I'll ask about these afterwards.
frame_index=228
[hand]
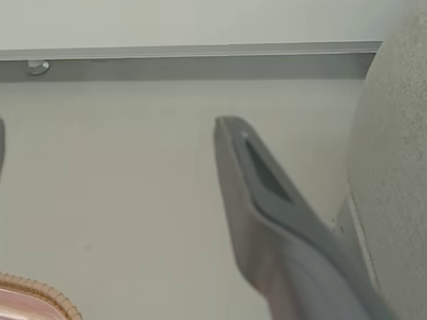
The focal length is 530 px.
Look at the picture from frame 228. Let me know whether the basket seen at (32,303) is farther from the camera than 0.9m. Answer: no
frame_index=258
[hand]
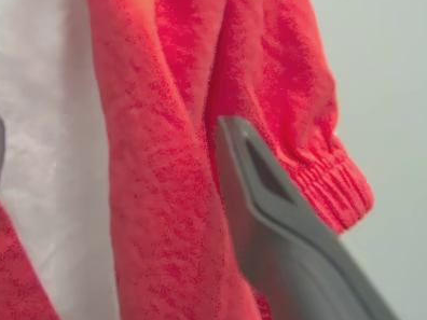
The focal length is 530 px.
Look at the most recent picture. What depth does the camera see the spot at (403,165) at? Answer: approximately 0.667m
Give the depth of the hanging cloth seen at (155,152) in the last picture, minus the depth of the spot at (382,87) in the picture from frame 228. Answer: -0.332m
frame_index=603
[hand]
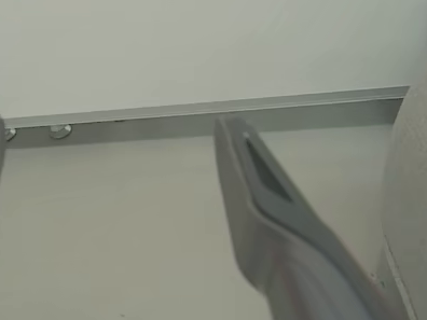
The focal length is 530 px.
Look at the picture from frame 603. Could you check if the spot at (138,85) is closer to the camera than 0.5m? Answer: no
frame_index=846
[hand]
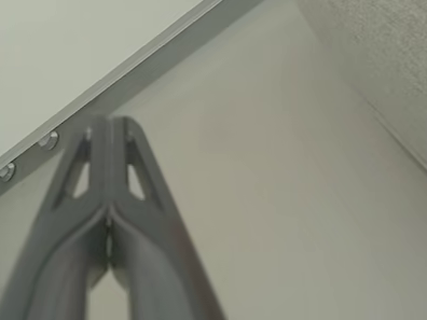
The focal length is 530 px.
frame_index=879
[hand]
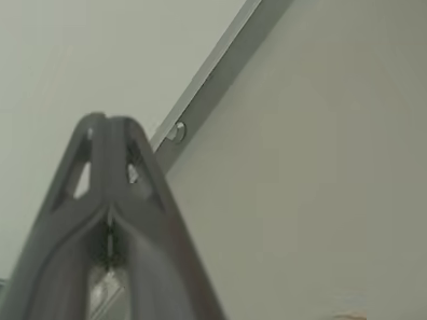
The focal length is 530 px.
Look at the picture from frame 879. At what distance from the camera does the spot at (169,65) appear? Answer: approximately 0.757m
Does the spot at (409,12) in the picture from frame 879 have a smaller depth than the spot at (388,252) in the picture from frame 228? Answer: no
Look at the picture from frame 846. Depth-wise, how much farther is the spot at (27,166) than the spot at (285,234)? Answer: approximately 0.285m
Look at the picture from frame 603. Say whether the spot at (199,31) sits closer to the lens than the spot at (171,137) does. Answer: yes
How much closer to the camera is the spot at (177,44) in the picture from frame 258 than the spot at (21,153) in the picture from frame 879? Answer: 0.655m
